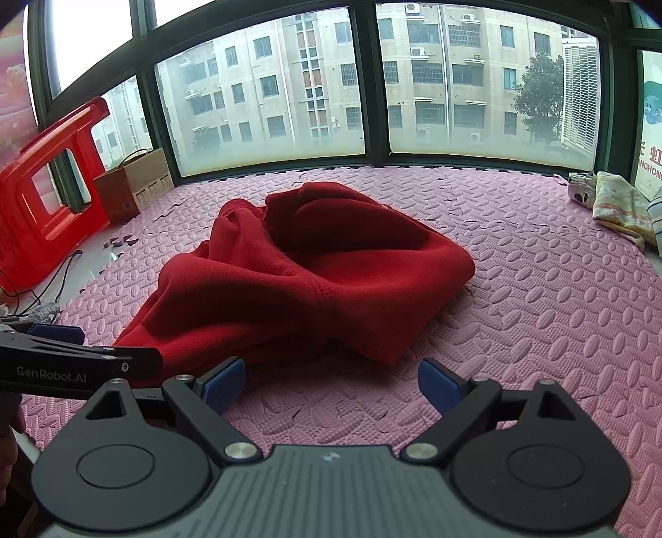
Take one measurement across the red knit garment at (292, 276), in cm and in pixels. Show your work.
Physical size ≈ 13.2 cm
Endpoints: (285, 192), (299, 357)
Size in pixels = √((299 - 285)² + (357 - 192)²) = 166 px
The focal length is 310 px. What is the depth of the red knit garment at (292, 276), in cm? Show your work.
Distance from the camera = focal length × physical size / size in pixels = 310 × 13.2 / 166 = 24.7 cm
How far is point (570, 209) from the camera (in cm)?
40.8
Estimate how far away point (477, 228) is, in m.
0.38
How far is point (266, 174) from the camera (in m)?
0.68
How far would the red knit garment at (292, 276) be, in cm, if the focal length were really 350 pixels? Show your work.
Distance from the camera = focal length × physical size / size in pixels = 350 × 13.2 / 166 = 27.8 cm
